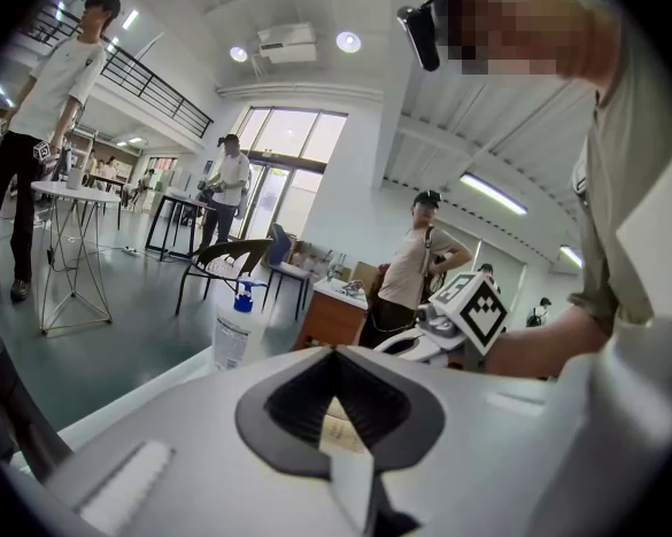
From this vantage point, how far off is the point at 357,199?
365 cm
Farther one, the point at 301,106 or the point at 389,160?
The point at 301,106
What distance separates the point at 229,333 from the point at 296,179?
454 cm
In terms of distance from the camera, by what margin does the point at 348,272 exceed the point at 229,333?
352 cm
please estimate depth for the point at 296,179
402 cm
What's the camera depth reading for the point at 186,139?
325 cm
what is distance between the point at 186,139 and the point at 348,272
593 cm
